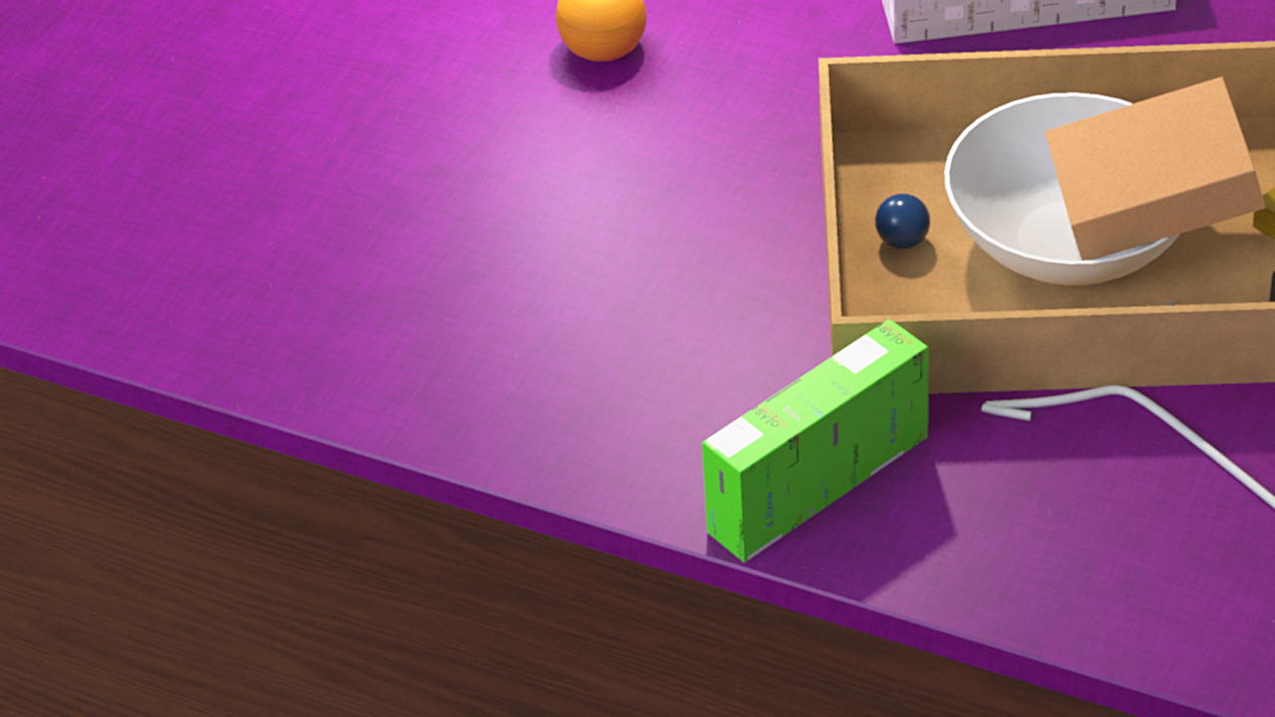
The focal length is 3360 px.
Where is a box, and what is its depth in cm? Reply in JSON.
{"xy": [1153, 169], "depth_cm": 248.4}
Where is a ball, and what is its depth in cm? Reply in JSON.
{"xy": [902, 221], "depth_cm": 255.6}
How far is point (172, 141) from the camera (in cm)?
272.8
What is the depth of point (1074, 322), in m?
2.426
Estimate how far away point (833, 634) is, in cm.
326.5
